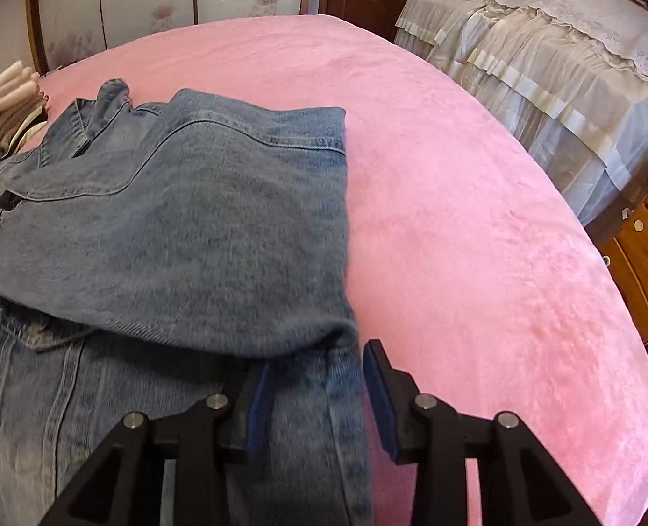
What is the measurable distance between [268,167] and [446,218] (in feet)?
0.41

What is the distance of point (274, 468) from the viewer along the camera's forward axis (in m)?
0.09

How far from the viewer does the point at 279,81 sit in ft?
1.04

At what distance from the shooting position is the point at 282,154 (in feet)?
0.62

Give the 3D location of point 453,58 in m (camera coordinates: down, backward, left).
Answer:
(-0.864, -0.884, -0.547)

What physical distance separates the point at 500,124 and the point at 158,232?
45.2 centimetres

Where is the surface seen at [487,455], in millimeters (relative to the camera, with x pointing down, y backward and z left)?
(58, -62, -50)

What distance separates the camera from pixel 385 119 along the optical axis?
0.27m

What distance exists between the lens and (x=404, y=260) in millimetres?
163

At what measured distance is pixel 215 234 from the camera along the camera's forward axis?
0.12m

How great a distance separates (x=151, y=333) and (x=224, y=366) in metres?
0.04

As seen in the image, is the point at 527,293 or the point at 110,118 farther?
the point at 110,118

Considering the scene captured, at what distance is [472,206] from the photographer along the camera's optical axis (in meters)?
0.20

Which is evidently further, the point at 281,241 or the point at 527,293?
the point at 527,293

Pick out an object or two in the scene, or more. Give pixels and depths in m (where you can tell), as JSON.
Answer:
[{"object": "white cover", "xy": [551, 59]}, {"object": "folded sleeve", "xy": [188, 241], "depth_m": 0.120}]

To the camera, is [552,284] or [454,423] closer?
[454,423]

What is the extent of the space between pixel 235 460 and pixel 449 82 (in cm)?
56.3

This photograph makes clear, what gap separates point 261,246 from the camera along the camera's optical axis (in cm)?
12.7
